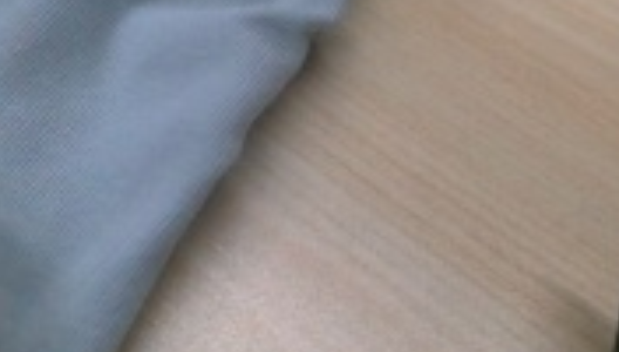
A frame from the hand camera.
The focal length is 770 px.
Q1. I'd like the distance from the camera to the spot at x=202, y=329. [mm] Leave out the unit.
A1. 114

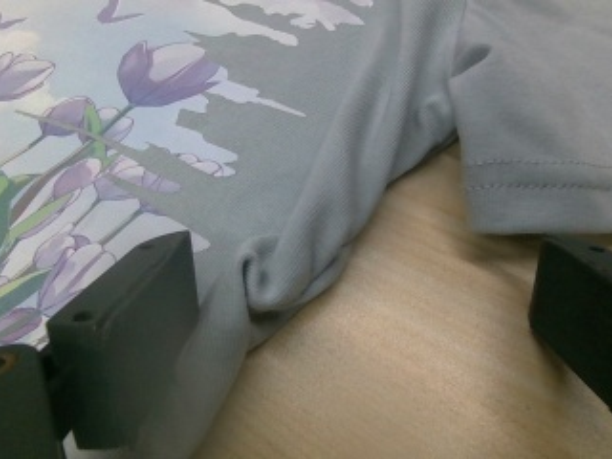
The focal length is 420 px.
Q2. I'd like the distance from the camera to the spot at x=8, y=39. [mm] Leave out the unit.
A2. 157

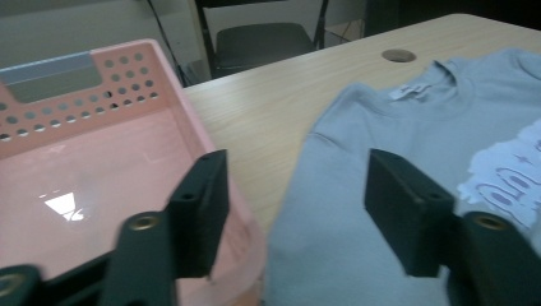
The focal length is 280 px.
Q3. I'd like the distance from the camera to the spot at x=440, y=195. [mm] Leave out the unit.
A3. 70

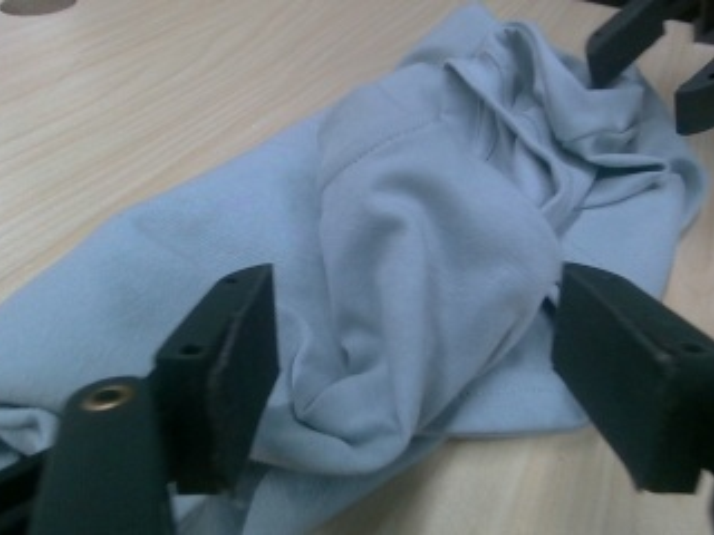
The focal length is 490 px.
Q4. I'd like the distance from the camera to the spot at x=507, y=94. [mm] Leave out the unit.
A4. 192

